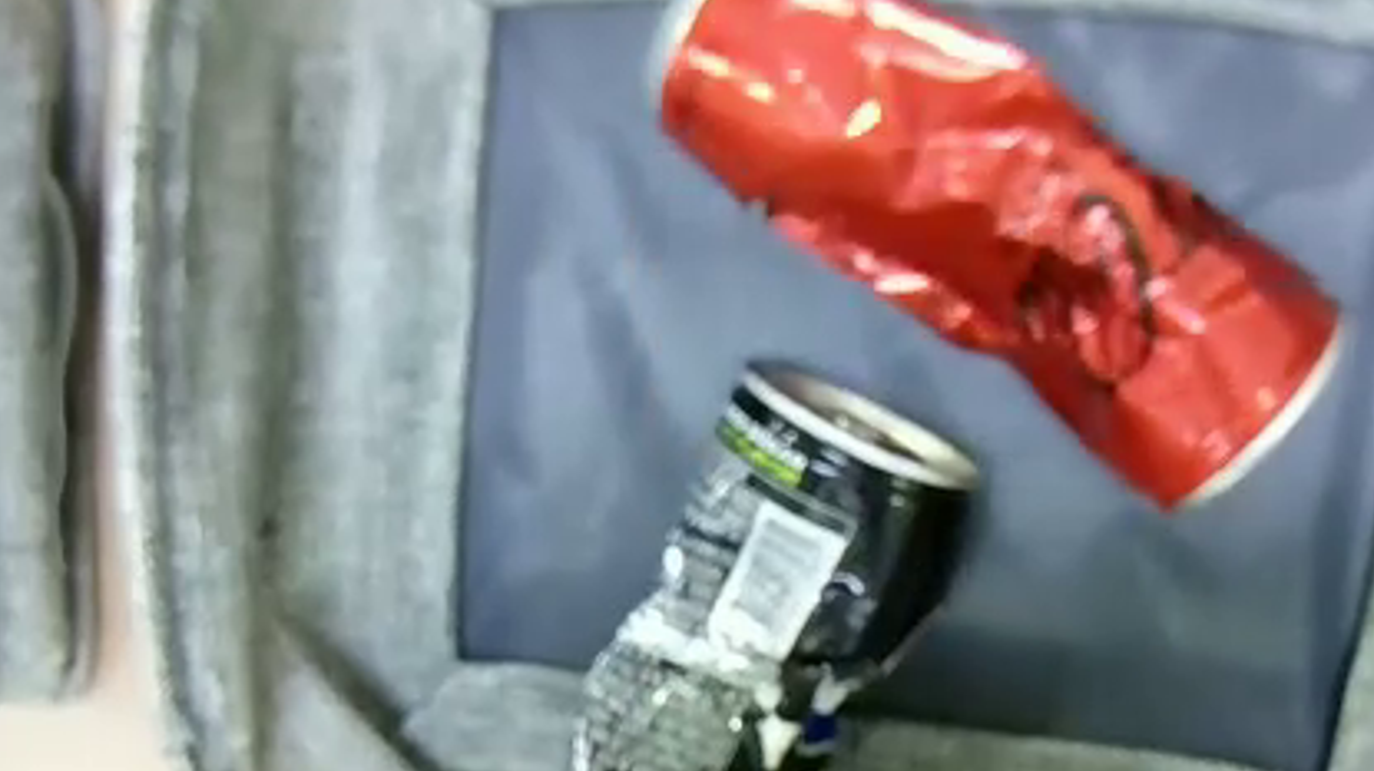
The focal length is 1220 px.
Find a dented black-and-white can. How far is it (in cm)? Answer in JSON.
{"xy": [749, 643], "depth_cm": 22.8}
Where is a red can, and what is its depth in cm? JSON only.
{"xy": [1001, 196], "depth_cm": 19.4}
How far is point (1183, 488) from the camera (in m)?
0.197
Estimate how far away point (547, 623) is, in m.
0.282
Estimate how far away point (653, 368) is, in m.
0.264
